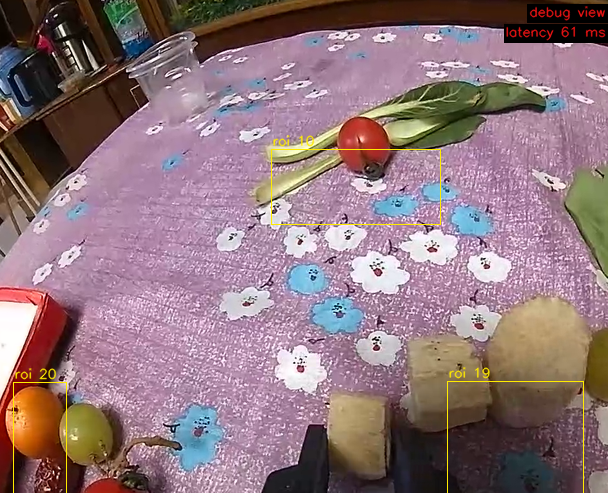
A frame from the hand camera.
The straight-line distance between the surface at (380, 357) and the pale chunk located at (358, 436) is 0.044 m.
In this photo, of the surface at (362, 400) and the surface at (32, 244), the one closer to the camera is the surface at (362, 400).
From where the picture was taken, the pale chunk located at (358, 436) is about 0.103 m away.
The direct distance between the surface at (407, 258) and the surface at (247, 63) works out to 0.420 m.
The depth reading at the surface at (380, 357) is 0.143 m.
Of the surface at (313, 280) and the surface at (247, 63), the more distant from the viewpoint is the surface at (247, 63).
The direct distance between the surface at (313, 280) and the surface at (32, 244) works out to 0.300 m.
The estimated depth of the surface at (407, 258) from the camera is 0.174 m.
